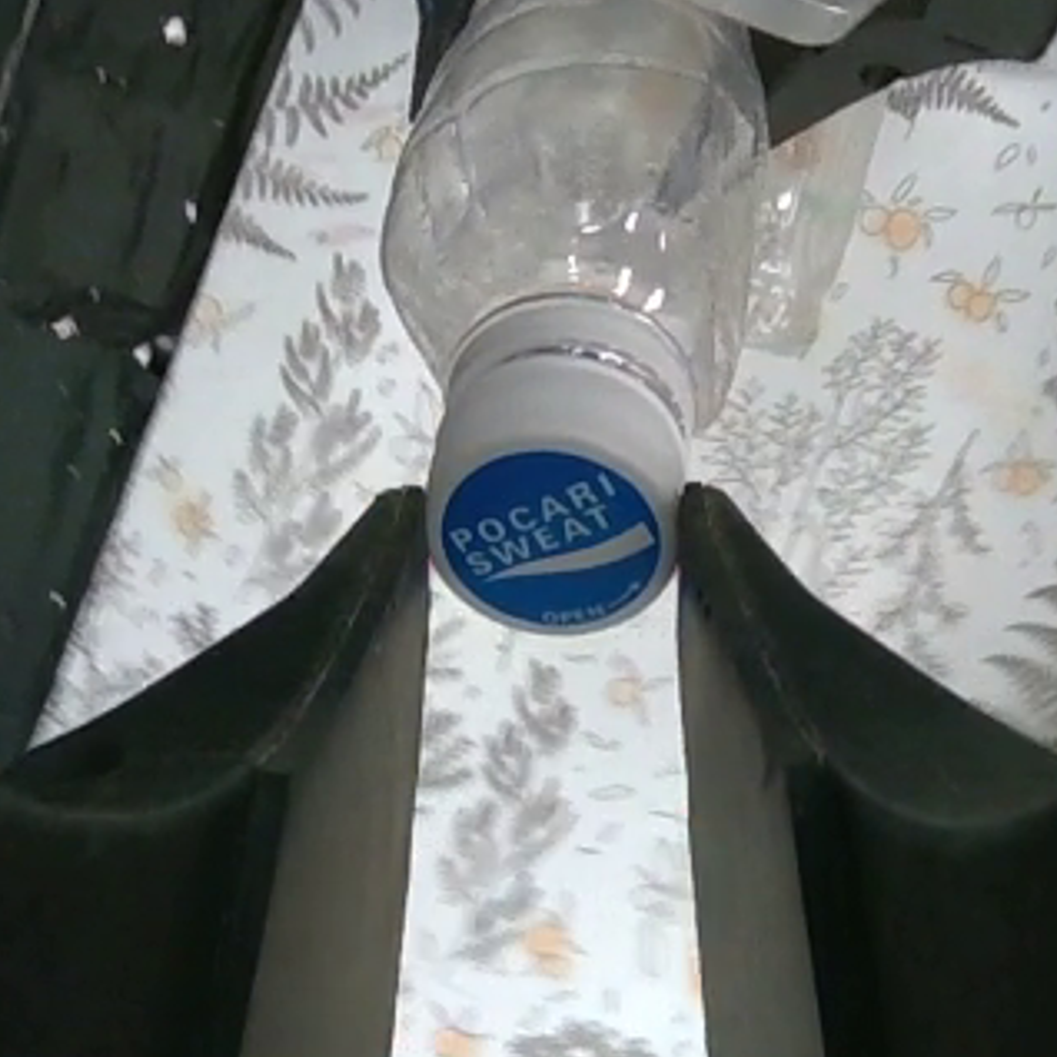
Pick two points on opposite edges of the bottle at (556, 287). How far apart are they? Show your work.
Actual size ≈ 5.3 cm
Endpoints: (383, 256), (743, 321)
Size in pixels = √((743 − 383)² + (321 − 256)²) = 366 px
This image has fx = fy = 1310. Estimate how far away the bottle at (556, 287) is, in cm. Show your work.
Distance = focal length × actual size ÷ size in pixels = 1310 × 5.3 ÷ 366 = 19.0 cm
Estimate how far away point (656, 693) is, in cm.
42.5
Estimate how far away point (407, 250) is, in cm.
19.1
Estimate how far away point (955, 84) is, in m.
0.410
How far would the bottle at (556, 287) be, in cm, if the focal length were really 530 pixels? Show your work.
Distance = focal length × actual size ÷ size in pixels = 530 × 5.3 ÷ 366 = 7.7 cm
